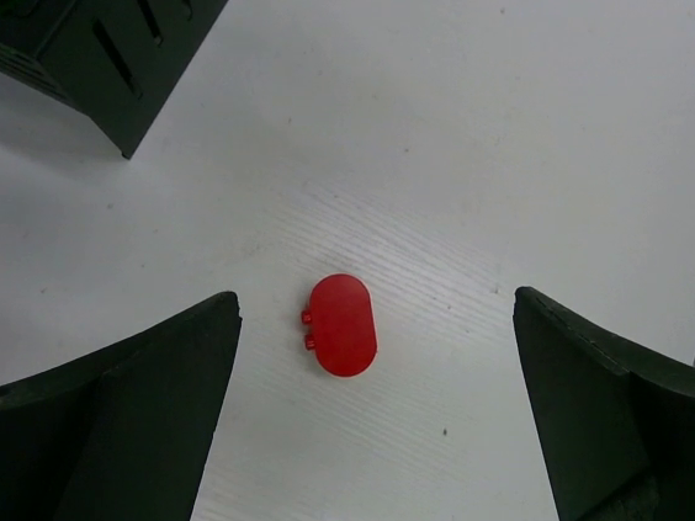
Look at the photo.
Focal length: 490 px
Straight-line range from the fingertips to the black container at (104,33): 194 mm.
